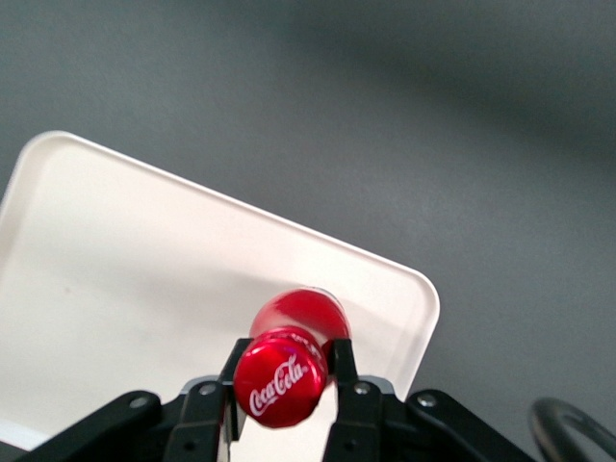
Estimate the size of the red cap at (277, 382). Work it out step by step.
Actual span ~ 3.0 cm
Endpoints: (255, 419), (308, 334)
Span in the image = sqrt((308 - 255)**2 + (419 - 334)**2) = 100 px
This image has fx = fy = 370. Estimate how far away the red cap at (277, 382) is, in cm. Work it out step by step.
Distance = focal length * actual span / span in the image = 370 * 3.0 / 100 = 11.1 cm
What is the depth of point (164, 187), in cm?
32.5
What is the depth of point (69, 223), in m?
0.324
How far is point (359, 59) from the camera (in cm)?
32.7
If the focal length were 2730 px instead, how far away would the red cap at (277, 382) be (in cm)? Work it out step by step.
Distance = focal length * actual span / span in the image = 2730 * 3.0 / 100 = 81.9 cm
